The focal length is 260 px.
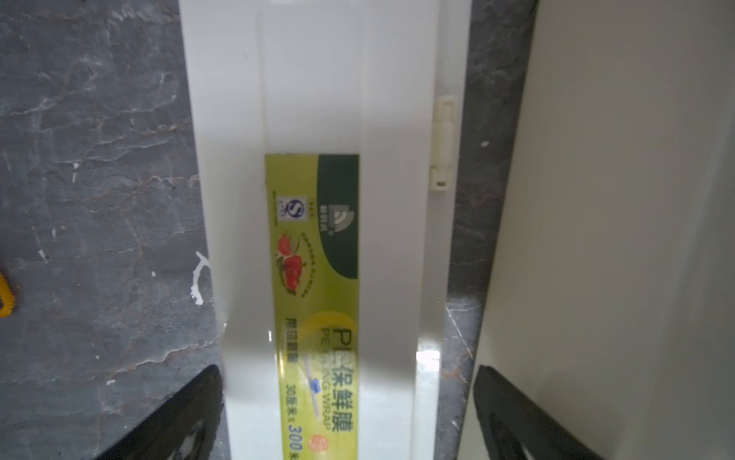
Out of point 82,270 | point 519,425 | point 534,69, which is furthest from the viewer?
point 82,270

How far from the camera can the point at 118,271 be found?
0.122m

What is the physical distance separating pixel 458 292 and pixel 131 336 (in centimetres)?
16.3

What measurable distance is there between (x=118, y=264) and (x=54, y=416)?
0.311ft

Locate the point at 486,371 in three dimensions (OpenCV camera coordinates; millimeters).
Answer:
(44, 45, 89)

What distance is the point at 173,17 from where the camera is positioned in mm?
102

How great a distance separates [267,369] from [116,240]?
0.307 ft

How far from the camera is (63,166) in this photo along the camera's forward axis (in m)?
0.113

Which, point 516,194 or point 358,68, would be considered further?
point 516,194

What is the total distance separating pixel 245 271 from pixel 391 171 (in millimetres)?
56

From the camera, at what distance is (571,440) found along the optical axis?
61 millimetres

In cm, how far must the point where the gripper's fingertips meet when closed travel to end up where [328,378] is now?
1.2

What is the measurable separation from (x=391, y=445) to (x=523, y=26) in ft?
0.531

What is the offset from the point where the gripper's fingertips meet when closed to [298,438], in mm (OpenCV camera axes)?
(-23, 24, 3)

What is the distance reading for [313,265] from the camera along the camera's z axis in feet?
0.277

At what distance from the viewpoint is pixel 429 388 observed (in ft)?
0.412

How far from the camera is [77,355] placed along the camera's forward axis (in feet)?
0.430

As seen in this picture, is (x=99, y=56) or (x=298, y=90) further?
(x=99, y=56)

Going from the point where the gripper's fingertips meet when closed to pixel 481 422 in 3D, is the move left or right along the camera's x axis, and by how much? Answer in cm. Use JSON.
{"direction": "right", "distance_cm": 4.3}

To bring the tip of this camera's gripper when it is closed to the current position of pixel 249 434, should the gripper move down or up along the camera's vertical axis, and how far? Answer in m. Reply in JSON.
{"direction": "down", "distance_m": 0.022}

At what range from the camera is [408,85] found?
7.4cm

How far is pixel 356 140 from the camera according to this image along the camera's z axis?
0.253 feet

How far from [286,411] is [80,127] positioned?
0.457 feet

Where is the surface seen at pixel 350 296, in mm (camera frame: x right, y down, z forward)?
(-3, 21, 87)

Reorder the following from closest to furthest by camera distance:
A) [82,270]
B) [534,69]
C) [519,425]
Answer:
[519,425] < [534,69] < [82,270]

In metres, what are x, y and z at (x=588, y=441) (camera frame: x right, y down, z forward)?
(0.061, 0.052, 0.068)

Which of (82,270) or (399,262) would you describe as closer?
(399,262)
